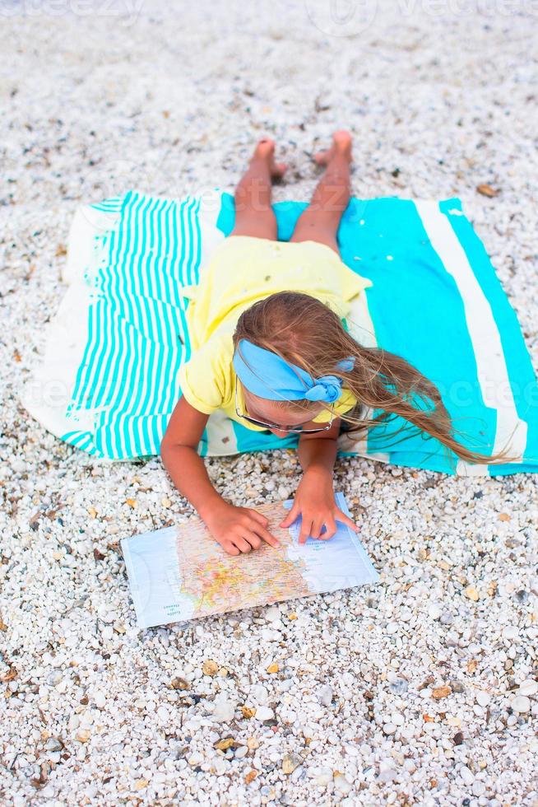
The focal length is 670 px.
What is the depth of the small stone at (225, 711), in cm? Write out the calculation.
Opposite edges: (221, 695), (221, 722)
Real size ≈ 8.2 cm
Size in the image = 722 - 695 = 27 px
Distance from the camera = focal length · real size / size in the image = 670 · 8.2 / 27 = 203.5 cm
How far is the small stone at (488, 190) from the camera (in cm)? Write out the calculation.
Opposite edges: (477, 185), (498, 196)
Real size ≈ 13.5 cm
Size in the image = √((498 - 477)² + (196 - 185)²) = 24 px
Distance from the camera = focal length · real size / size in the image = 670 · 13.5 / 24 = 376.9 cm
